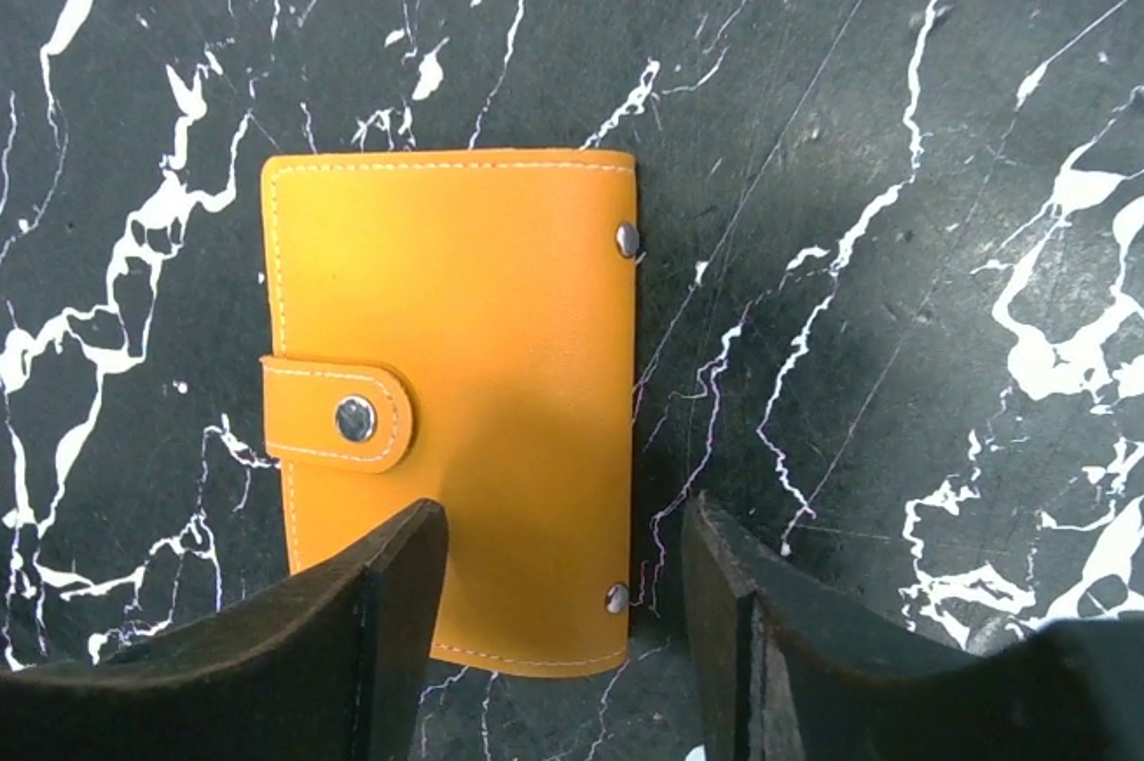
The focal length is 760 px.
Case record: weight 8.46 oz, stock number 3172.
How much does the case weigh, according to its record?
The case weighs 8.46 oz.
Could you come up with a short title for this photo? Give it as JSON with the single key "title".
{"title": "Orange Snap Case on Black Marble"}
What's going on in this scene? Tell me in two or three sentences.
An orange, leather-like case with a snap-fastened strap lies on a black surface with white marble-style veins. Two dark gripper fingers reach in from the bottom of the view, and one of them covers part of the case.
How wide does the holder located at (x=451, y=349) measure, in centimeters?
7.8 cm
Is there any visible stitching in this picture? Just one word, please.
Yes
